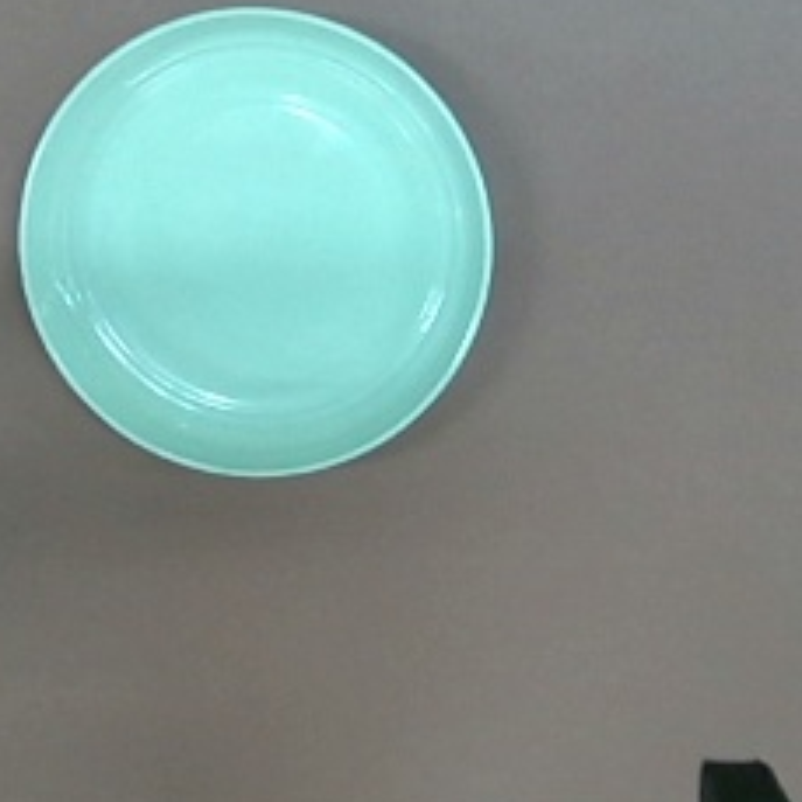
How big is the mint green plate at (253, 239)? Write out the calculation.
Actual size ≈ 19.7 cm
Opposite edges: (22, 241), (492, 241)
Size in the image = 492 − 22 = 470 px
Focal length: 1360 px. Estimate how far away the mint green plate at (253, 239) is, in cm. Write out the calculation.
Depth = focal length × actual size ÷ size in the image = 1360 × 19.7 ÷ 470 = 57.0 cm
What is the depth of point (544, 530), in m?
0.611
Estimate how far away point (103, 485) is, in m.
0.613
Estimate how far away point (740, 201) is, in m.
0.583
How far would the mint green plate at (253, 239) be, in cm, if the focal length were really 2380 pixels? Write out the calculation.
Depth = focal length × actual size ÷ size in the image = 2380 × 19.7 ÷ 470 = 99.8 cm
